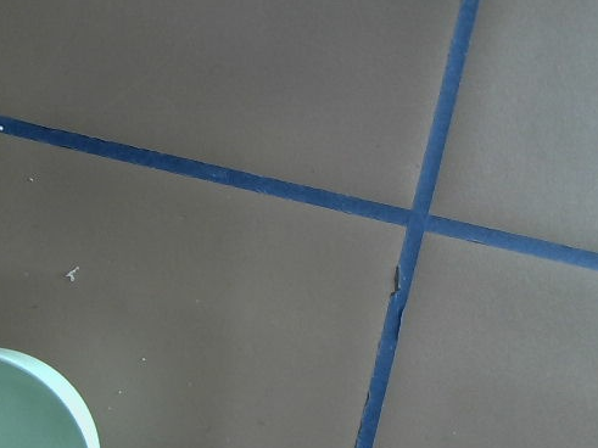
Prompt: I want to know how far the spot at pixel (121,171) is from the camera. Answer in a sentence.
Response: Along the camera's viewing axis, the spot at pixel (121,171) is 32.4 cm out.

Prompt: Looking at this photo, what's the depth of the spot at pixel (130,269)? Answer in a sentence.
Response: From where the picture was taken, the spot at pixel (130,269) is about 32.8 cm away.

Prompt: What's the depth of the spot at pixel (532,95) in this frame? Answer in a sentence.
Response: The camera is separated from the spot at pixel (532,95) by 33.2 cm.

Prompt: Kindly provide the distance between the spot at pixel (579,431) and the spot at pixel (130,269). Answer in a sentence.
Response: The straight-line distance between the spot at pixel (579,431) and the spot at pixel (130,269) is 28.1 cm.

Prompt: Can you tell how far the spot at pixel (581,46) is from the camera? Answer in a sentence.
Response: The spot at pixel (581,46) appears at a camera distance of 33.2 cm.

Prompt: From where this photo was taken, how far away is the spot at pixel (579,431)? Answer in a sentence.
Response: The spot at pixel (579,431) appears at a camera distance of 34.4 cm.

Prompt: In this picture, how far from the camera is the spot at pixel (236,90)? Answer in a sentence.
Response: The camera sees the spot at pixel (236,90) at a depth of 32.4 cm.

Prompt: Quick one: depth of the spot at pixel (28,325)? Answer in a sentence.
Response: The distance from the camera to the spot at pixel (28,325) is 32.7 cm.

